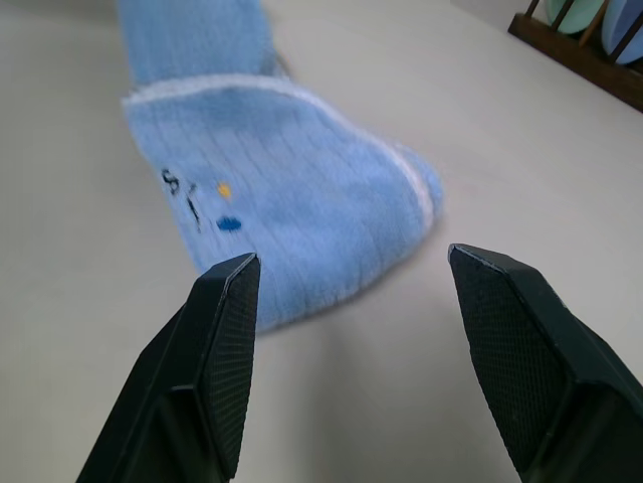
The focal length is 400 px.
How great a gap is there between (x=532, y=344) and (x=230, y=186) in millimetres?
139

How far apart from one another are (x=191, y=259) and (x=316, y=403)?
71 mm

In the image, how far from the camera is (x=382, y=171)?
0.606ft

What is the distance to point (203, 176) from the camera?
177 mm

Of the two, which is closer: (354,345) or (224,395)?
(224,395)

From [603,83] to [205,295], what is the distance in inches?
19.77

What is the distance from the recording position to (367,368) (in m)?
0.143

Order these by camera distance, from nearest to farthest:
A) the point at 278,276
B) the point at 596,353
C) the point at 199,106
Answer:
1. the point at 596,353
2. the point at 278,276
3. the point at 199,106

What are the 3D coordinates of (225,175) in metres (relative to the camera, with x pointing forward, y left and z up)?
(0.180, 0.041, 0.030)

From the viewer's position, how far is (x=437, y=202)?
19.0 centimetres

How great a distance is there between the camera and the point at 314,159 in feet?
0.640

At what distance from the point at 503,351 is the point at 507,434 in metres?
0.015

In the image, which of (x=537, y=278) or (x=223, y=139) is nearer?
(x=537, y=278)

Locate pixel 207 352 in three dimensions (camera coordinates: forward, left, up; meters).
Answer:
(0.063, 0.017, -0.018)

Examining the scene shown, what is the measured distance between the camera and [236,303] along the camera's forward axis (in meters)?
0.078

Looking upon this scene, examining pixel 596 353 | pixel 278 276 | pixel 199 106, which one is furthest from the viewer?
pixel 199 106

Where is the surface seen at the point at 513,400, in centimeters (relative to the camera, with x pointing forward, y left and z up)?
(7.1, -3.6, -2.9)

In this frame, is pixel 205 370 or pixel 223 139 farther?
pixel 223 139

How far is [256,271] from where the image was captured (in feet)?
0.335

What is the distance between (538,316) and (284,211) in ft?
0.383

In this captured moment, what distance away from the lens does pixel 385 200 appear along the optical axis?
175 mm

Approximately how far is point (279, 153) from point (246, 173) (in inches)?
0.93

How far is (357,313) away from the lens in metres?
0.161
